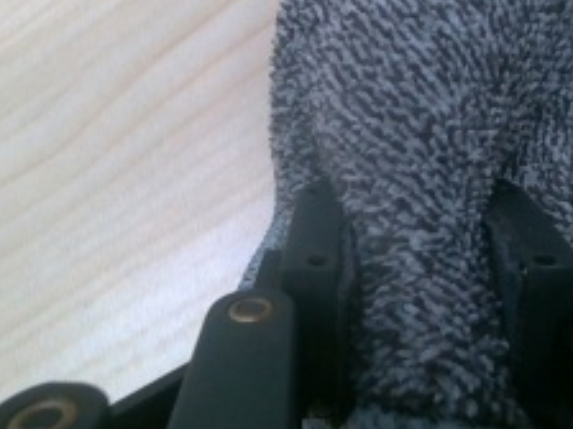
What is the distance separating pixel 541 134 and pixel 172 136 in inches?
3.53

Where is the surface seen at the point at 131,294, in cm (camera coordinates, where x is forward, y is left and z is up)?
(14.2, 3.7, -1.9)

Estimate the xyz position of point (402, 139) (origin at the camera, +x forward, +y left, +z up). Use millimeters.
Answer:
(86, -19, 12)

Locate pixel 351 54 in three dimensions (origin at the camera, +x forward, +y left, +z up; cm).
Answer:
(9.0, -1.1, 2.7)

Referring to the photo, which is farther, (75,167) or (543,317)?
(75,167)

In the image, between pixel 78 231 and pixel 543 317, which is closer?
pixel 543 317

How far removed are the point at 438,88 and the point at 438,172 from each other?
1.4 cm

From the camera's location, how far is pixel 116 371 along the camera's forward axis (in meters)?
0.140

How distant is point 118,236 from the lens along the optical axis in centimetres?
14.5

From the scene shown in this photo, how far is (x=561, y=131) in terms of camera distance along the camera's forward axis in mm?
91

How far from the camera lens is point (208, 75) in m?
0.144

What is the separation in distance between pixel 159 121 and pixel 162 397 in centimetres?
9.0

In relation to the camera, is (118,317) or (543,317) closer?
(543,317)

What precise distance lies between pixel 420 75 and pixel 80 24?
10.8cm

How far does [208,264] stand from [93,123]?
1.96 inches

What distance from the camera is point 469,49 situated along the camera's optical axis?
3.43 inches

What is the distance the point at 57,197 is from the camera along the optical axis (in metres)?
0.151

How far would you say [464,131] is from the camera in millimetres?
86

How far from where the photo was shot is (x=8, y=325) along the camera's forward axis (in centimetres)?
15.0

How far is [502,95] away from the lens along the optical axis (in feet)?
0.289

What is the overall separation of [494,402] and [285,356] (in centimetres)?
3.2
